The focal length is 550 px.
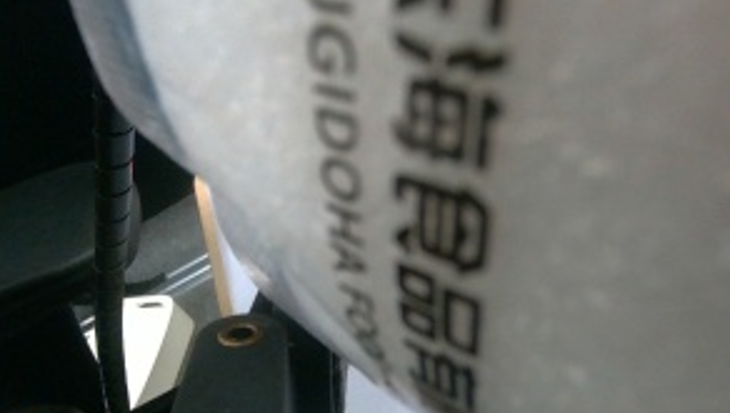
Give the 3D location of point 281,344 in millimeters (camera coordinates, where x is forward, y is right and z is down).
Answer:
(90, -14, 23)

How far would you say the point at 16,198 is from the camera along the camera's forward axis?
0.283 m

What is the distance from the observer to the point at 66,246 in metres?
0.249

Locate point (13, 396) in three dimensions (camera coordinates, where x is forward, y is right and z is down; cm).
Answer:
(27.6, -17.7, 9.6)

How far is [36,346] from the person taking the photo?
0.265 metres

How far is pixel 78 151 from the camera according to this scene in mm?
312

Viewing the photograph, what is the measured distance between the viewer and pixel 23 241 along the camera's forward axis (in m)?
0.257

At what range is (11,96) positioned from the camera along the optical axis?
0.949ft

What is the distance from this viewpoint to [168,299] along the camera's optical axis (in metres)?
1.172

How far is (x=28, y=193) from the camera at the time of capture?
0.934 ft

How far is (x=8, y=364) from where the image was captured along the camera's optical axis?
0.264m

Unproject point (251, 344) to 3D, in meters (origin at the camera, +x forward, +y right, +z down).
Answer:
(0.089, -0.019, 0.023)
